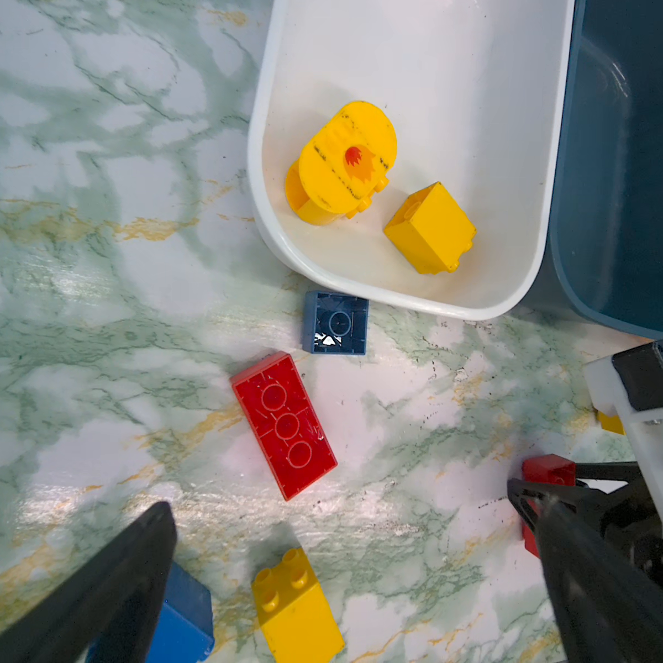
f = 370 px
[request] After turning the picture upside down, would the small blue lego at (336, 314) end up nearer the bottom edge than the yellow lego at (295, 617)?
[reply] yes
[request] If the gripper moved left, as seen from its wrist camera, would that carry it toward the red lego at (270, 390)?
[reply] yes
